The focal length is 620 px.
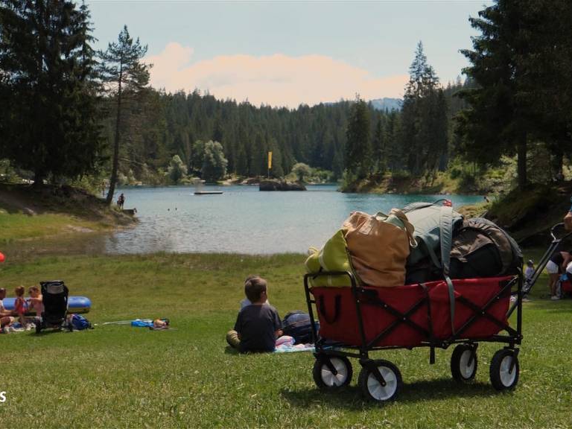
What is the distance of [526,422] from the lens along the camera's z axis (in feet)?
17.4

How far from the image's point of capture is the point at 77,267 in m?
28.9

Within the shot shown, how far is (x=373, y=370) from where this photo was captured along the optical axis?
6.10 m

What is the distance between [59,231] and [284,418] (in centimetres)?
4597

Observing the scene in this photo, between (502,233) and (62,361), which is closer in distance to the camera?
(502,233)

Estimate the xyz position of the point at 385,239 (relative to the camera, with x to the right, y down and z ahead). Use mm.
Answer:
(981, 247, 6178)

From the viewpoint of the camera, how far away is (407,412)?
18.6 feet

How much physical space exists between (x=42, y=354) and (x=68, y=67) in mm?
47661

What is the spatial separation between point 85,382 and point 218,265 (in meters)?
23.0

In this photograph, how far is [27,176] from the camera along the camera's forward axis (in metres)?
74.1

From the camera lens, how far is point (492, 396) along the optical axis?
6.31 m

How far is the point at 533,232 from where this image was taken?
118 feet

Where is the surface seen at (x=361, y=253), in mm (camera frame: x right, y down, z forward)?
(752, 390, 6224)

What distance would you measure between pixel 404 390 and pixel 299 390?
1117 mm

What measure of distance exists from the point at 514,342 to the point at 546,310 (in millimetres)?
11832

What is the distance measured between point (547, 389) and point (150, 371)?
489 centimetres

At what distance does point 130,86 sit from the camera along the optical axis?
202ft

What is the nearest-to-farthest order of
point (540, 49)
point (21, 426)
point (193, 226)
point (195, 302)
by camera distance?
point (21, 426)
point (195, 302)
point (540, 49)
point (193, 226)

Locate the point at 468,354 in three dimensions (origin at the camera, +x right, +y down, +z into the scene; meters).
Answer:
(2.02, 1.56, 6.98)

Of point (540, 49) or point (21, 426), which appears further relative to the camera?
point (540, 49)

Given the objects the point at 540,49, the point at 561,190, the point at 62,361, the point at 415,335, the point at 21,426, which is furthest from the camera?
the point at 561,190

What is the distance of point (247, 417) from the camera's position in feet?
18.4

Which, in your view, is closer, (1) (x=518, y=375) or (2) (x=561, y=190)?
(1) (x=518, y=375)
